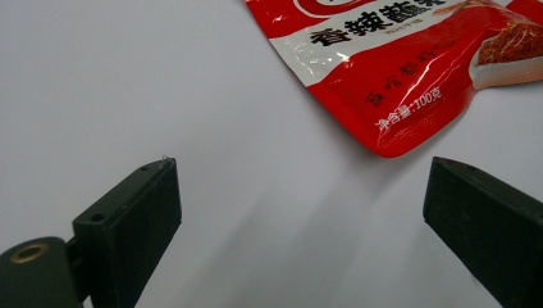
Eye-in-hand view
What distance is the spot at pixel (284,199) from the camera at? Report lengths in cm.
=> About 14.0 cm
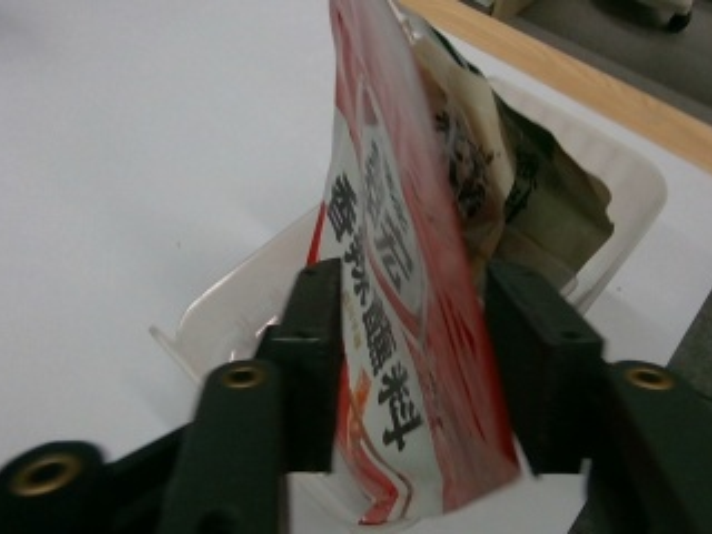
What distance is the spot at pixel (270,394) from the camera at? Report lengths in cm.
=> About 6.6 cm
